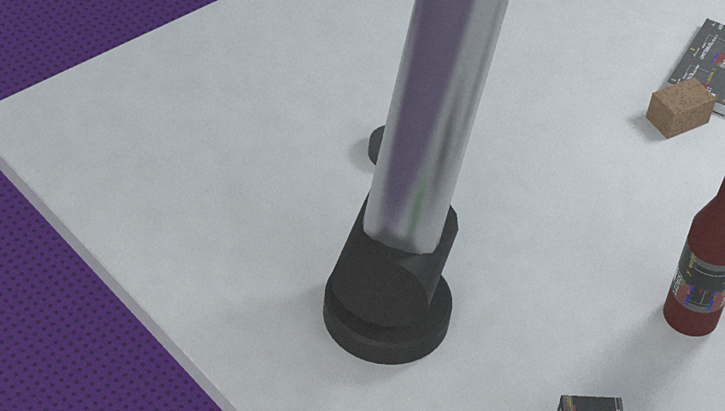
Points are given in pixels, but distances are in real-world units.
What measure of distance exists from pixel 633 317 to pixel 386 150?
0.395m

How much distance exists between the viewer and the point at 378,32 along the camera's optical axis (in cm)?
207.4

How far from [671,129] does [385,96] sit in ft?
1.116

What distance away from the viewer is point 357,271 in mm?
1644

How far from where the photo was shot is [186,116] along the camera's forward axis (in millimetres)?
1945

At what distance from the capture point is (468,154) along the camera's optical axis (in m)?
1.941

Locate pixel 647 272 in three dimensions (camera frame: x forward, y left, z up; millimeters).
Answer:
(1840, -313, -74)

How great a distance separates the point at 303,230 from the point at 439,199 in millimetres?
292

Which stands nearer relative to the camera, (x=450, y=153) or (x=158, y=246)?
(x=450, y=153)

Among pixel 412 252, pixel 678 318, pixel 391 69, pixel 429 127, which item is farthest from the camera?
pixel 391 69

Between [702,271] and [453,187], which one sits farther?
[702,271]

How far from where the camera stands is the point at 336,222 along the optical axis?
185.1cm

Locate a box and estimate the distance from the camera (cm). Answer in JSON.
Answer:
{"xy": [680, 108], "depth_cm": 196.5}

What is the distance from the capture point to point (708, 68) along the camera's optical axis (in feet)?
6.738

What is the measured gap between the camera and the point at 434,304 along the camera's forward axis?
1.737 m

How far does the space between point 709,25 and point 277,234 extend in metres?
0.650

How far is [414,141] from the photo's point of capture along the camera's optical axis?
1.520 meters

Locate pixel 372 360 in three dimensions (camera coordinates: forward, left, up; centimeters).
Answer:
(171.5, -1.0, -15.8)
